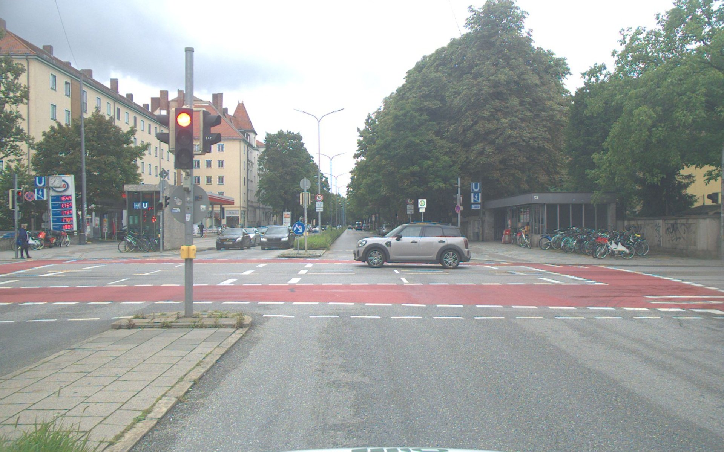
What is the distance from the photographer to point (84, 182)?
44.9 m

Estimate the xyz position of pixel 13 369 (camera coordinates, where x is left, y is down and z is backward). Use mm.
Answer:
(3789, 1501, -6505)

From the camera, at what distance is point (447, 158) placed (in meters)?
46.6

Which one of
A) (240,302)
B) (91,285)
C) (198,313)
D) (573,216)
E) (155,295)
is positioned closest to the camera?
(198,313)

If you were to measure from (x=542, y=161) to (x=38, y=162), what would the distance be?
4109 cm

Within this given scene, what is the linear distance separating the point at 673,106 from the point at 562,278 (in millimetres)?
15047

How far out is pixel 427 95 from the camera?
5214cm

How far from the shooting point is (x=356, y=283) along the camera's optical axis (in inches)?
626

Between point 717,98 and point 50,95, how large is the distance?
186 feet

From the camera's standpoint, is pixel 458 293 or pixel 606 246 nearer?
pixel 458 293

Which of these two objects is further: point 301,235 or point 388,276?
point 301,235

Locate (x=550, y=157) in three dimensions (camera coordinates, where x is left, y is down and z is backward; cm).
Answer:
(-1431, -487, -4768)

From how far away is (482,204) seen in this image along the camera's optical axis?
156ft

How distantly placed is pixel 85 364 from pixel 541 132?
4418cm

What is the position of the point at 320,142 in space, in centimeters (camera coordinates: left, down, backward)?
(390, -625, -5004)

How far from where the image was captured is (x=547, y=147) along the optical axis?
4651 cm

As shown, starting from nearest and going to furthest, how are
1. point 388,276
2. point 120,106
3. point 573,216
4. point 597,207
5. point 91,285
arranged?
point 91,285
point 388,276
point 597,207
point 573,216
point 120,106

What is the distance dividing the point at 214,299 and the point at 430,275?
7755 millimetres

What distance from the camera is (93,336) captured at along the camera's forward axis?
841 cm

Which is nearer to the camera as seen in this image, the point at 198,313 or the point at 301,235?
the point at 198,313

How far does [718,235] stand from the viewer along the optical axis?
1054 inches

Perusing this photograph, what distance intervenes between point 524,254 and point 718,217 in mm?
8646

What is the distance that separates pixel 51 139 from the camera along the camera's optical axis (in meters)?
50.3
